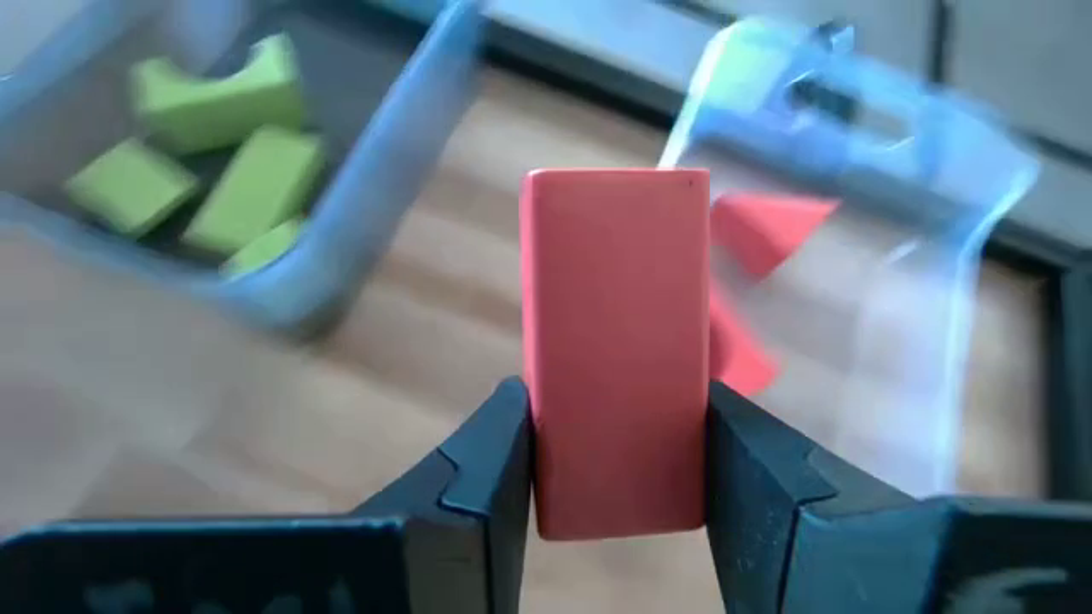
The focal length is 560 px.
Operator: Which is closest to the camera between the red block at [611, 222] and the light green block at [260, 195]? Tell me briefly.
Robot: Looks like the red block.
Operator: Planning a pinch grasp on the red block at [611, 222]: how wide is it? (in centimeters) Tell me briefly.
Robot: 3.0 centimetres
Operator: How long is the light green block at [260, 195] at its longest point? (in centimeters) Tell me briefly.
Robot: 6.3 centimetres, roughly.
Operator: What is the real-world size of the red block at [611, 222] at its longest? (in centimeters) Tell me briefly.
Robot: Maybe 6.0 centimetres.
Operator: how far is it the red block at [611, 222] to the light green block at [260, 195]
(in centimeters) Tell me briefly.
Robot: Just about 20.2 centimetres.
